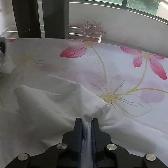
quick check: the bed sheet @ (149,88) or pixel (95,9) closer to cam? bed sheet @ (149,88)
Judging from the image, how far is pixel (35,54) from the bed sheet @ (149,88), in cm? 20.0
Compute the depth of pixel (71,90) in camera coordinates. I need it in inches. 6.0
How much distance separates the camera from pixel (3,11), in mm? 1334
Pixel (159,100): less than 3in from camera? no
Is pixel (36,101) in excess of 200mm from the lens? no
